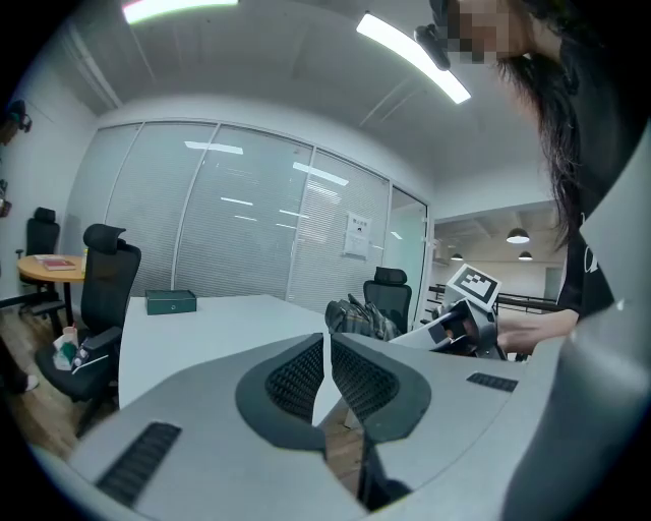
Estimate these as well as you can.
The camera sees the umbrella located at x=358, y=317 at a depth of 0.19 metres.
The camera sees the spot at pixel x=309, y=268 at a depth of 1.49 metres.
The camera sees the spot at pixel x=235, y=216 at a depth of 1.22 metres.
